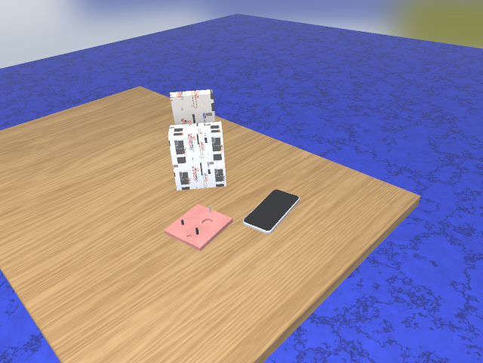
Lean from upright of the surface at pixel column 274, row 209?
approximately 90 deg
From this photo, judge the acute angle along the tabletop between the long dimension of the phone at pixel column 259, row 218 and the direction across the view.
approximately 56 deg
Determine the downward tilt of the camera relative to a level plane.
approximately 33 deg
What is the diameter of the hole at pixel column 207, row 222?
approximately 0.023 m
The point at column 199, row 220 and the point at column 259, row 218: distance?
approximately 0.129 m
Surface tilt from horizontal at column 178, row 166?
approximately 90 deg
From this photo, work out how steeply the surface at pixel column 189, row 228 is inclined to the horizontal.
approximately 0 deg
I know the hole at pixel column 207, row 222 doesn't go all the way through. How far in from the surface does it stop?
approximately 0.005 m
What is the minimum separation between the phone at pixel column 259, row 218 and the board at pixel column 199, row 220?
approximately 0.022 m
